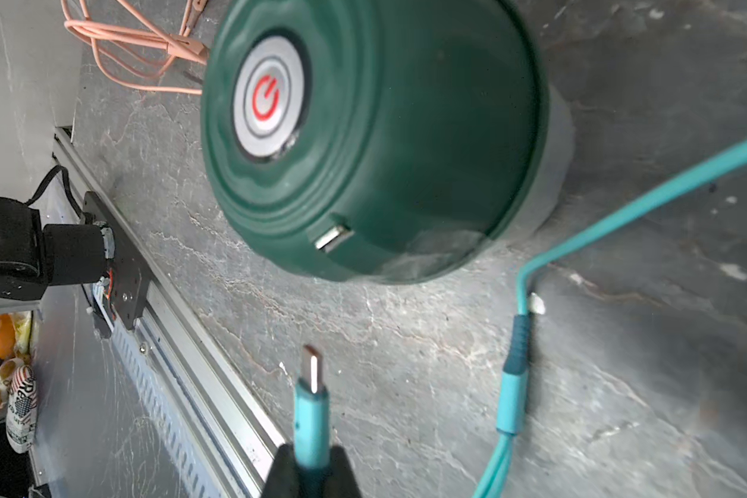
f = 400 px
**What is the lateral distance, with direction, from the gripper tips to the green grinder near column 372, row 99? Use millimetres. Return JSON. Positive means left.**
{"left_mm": -10}

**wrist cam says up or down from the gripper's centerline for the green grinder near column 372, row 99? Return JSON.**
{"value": "up"}

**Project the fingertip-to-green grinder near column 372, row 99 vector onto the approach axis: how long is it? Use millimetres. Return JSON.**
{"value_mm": 17}

